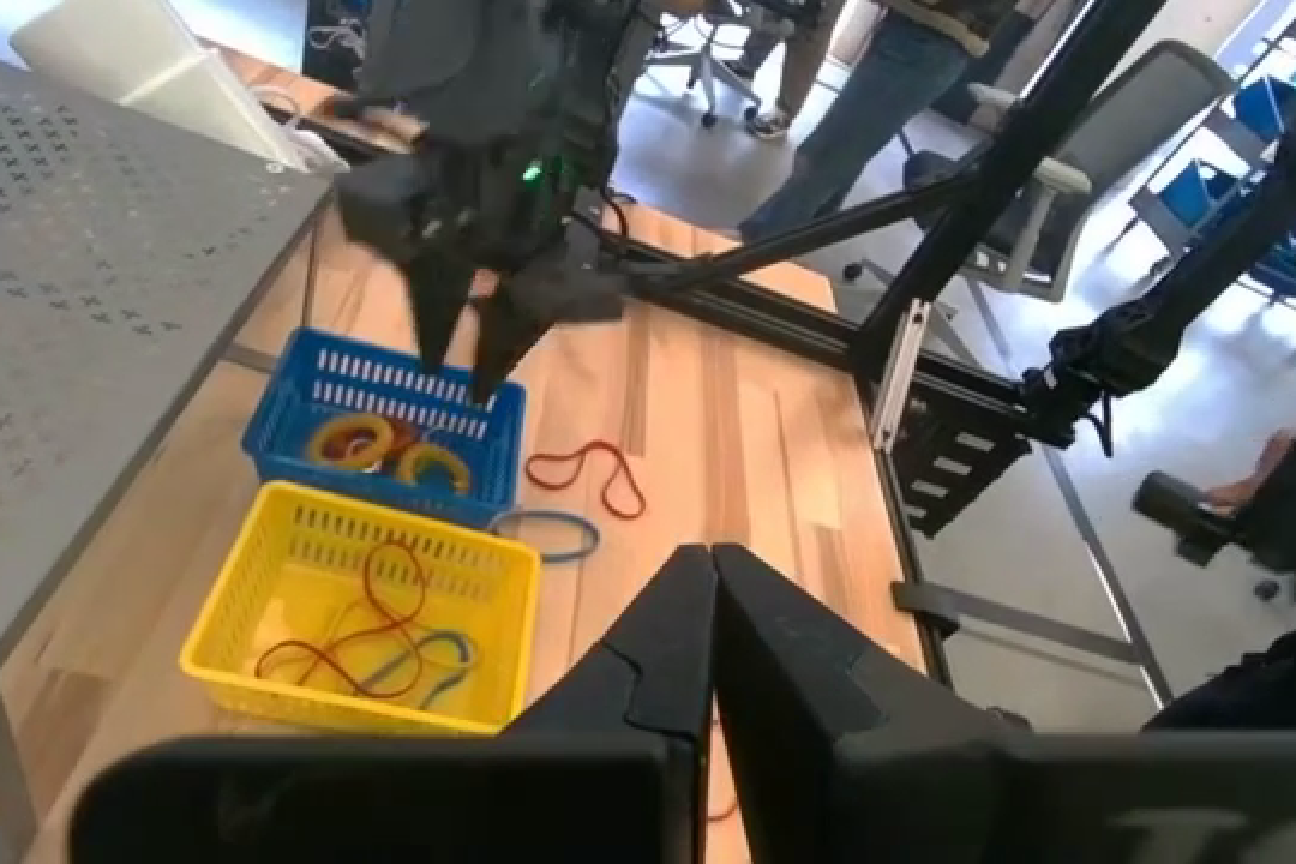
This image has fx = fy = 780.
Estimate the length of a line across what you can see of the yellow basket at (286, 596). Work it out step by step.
Physical size ≈ 15.4 cm
Edge pixels: (215, 585), (529, 664)
Apparent size = √((529 - 215)² + (664 - 585)²) = 324 px
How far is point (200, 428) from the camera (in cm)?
48.3
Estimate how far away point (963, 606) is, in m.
2.014
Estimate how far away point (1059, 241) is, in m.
2.375
